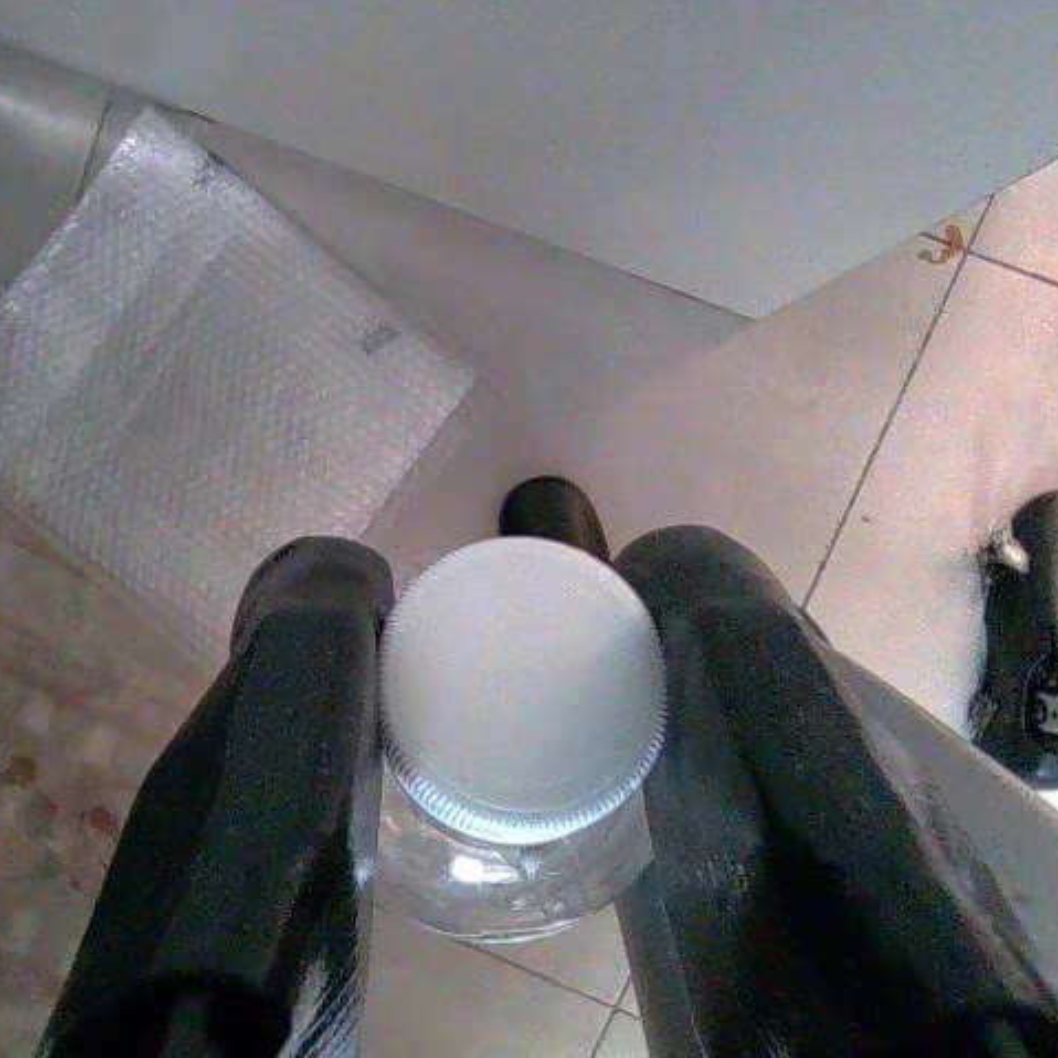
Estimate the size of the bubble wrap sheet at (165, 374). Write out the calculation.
Actual size ≈ 31.0 cm
Edge pixels: (29, 267), (362, 529)
Apparent size = sqrt((362 - 29)^2 + (529 - 267)^2) = 424 px
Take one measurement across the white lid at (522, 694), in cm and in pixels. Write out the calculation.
Actual size ≈ 2.9 cm
Edge pixels: (522, 537), (522, 844)
Apparent size = 844 - 537 = 307 px
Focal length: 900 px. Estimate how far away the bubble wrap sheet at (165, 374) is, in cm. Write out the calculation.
Depth = focal length * actual size / apparent size = 900 * 31.0 / 424 = 65.8 cm
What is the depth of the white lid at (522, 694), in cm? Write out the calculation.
Depth = focal length * actual size / apparent size = 900 * 2.9 / 307 = 8.5 cm
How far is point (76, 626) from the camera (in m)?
0.668
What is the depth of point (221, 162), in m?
0.625
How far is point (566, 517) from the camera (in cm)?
57.4
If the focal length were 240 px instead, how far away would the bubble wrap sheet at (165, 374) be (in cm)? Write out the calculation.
Depth = focal length * actual size / apparent size = 240 * 31.0 / 424 = 17.5 cm
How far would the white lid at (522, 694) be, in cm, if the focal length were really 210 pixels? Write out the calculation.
Depth = focal length * actual size / apparent size = 210 * 2.9 / 307 = 2.0 cm
